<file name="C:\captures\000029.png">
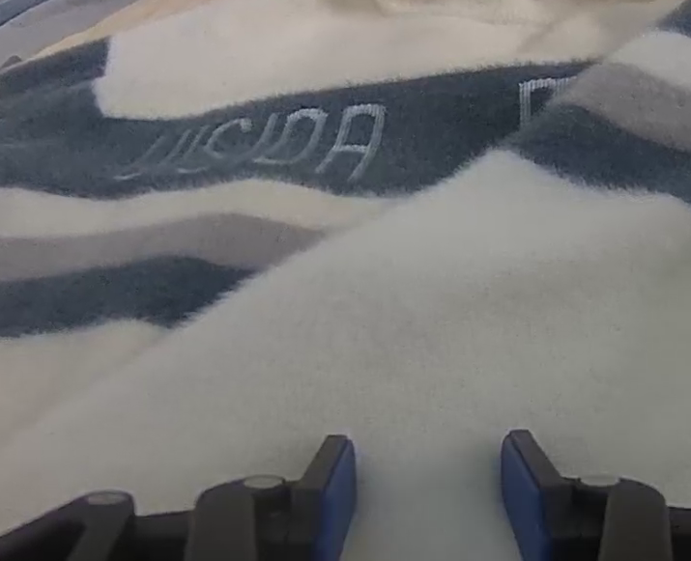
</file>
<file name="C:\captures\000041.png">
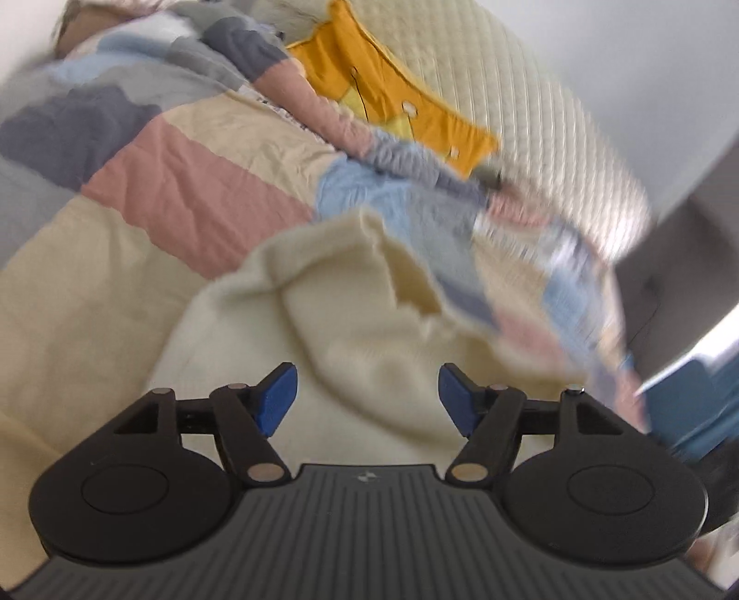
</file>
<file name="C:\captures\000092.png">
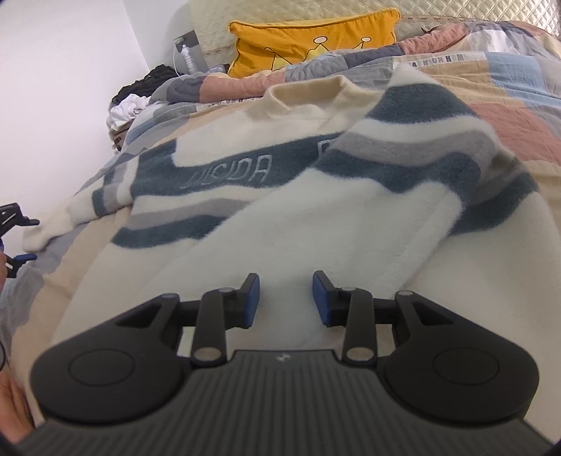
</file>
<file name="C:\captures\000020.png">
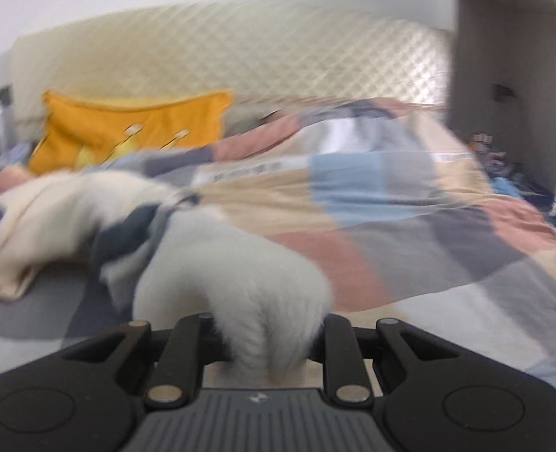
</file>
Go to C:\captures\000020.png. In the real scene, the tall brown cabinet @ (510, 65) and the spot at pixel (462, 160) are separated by 92.9 cm, point to point.
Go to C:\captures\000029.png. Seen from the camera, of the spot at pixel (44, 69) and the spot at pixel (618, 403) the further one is the spot at pixel (44, 69).
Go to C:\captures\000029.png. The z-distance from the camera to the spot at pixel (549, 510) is 9.4 cm.
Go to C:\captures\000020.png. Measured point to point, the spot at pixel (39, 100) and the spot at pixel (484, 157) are 195.3 cm apart.
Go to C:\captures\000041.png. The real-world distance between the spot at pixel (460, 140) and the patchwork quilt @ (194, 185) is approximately 77.7 cm.
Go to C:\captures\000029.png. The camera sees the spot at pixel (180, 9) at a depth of 59.7 cm.
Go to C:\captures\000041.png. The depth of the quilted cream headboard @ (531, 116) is 95.2 cm.
